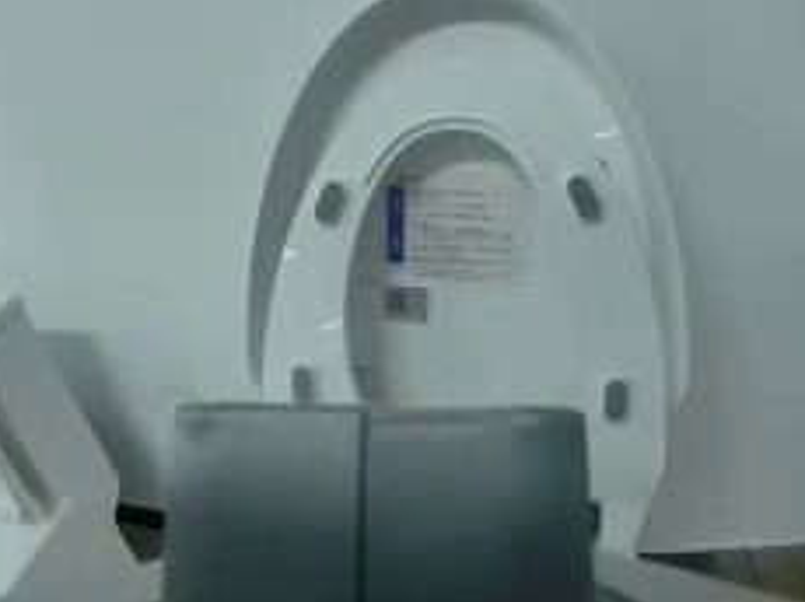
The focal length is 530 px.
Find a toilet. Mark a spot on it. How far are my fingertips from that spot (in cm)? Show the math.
Where the fingertips would meet: pixel (382, 533), depth ~ 10.7 cm
Toilet: pixel (477, 246), depth ~ 51.9 cm
Ahead = object depth - fingertip depth = 51.9 - 10.7 = 41.2 cm
Right of the fingertips ~ 6.9 cm
Down from the fingertips ~ -9.0 cm
Distance = sqrt(ahead**2 + right**2 + down**2) = sqrt(41.2**2 + 6.9**2 + (-9.0)**2) = 42.7 cm
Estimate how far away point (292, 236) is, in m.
0.494
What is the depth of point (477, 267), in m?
0.525
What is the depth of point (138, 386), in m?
0.858
